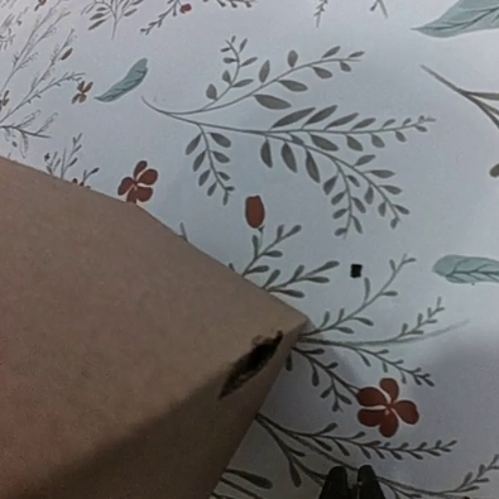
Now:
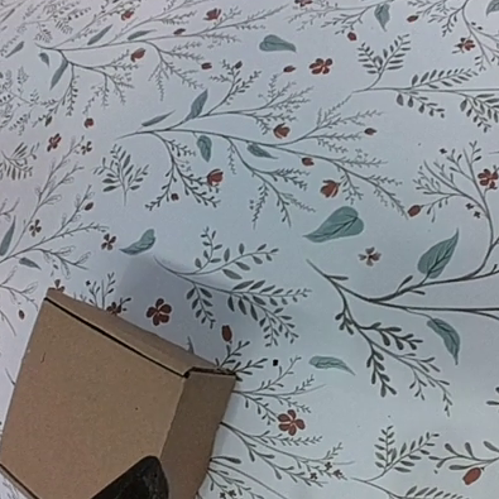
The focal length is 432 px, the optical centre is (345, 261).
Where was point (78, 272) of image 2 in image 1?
[38, 144]
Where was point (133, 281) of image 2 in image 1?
[106, 140]
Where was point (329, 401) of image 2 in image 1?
[477, 359]
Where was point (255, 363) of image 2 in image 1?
[312, 272]
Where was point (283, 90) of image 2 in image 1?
out of view
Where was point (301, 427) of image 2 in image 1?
[409, 419]
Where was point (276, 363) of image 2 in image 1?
[357, 271]
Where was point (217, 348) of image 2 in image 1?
[235, 242]
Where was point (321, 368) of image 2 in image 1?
[461, 282]
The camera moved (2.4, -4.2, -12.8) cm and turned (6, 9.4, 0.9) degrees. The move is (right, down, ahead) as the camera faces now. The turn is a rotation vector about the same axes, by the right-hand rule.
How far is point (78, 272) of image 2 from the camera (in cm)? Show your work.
Same point in image 1: (38, 144)
Lens distortion: too large to triangulate
Depth: about 26.3 cm
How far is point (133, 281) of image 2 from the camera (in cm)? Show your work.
Same point in image 1: (106, 140)
Lens distortion: too large to triangulate
Depth: about 25.6 cm
